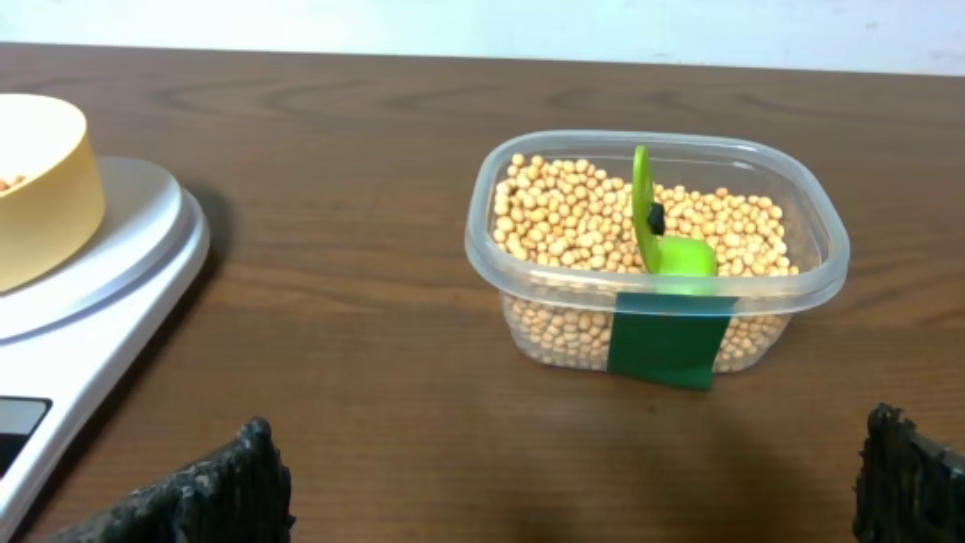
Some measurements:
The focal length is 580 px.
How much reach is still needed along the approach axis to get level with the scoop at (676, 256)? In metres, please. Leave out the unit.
0.145
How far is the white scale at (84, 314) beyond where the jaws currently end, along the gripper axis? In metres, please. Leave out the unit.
0.153
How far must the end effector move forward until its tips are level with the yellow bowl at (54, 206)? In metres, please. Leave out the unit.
0.156
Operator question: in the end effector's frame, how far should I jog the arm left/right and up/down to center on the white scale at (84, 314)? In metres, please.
0.216 to the left, then 0.050 down
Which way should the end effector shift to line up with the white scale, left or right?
left
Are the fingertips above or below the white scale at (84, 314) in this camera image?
below
